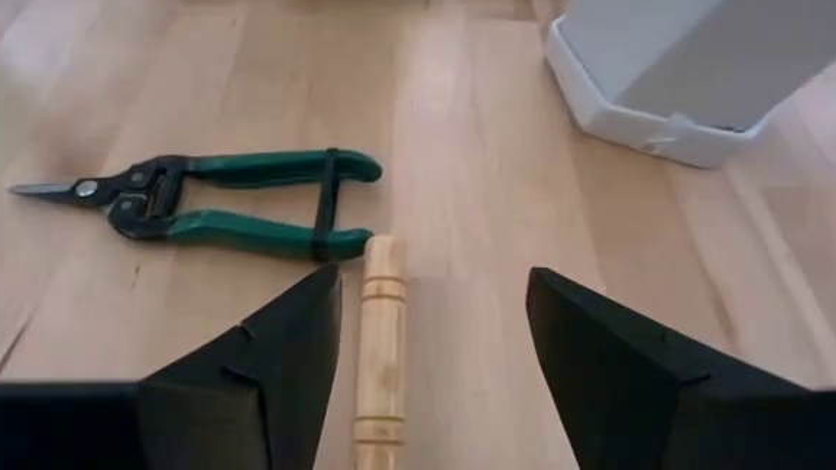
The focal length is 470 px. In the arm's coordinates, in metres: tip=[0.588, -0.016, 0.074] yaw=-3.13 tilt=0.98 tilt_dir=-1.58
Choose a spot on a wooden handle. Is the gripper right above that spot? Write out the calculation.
Wooden handle: pixel (376, 427)
Where the gripper would land: (417, 385)
Gap right in the picture ≈ -0.014 m
Gap up in the picture ≈ -0.017 m
Picture right, in the arm's axes = (cos(yaw), sin(yaw)) = (cos(-3.13), sin(-3.13)) = (-1.000, -0.012)
Picture up, in the arm's axes = (-sin(yaw), cos(yaw)) = (0.012, -1.000)
Move = gap right × picture right + gap up × picture up = -0.014 × (-1.000, -0.012) + (-0.017) × (0.012, -1.000) = (0.014, 0.017) m
Target = tip + move = (0.588, -0.016) + (0.014, 0.017) = (0.602, 0.001) m
Length of the move = √(0.014² + 0.017²) = 0.022 m
Lined up (within 0.02 m)? 0.022 ≥ 0.02, so no
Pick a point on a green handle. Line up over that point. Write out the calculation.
Green handle: pixel (210, 226)
Where the gripper would land: (417, 385)
Gap right in the picture ≈ -0.086 m
Gap up in the picture ≈ 0.059 m
Picture right, in the arm's axes = (cos(yaw), sin(yaw)) = (cos(-3.13), sin(-3.13)) = (-1.000, -0.012)
Picture up, in the arm's axes = (-sin(yaw), cos(yaw)) = (0.012, -1.000)
Move = gap right × picture right + gap up × picture up = -0.086 × (-1.000, -0.012) + 0.059 × (0.012, -1.000) = (0.087, -0.058) m
Target = tip + move = (0.588, -0.016) + (0.087, -0.058) = (0.675, -0.074) m
Length of the move = √(0.087² + (-0.058)²) = 0.105 m
Lined up before moving (within 0.02 m)? 0.105 ≥ 0.02, so no
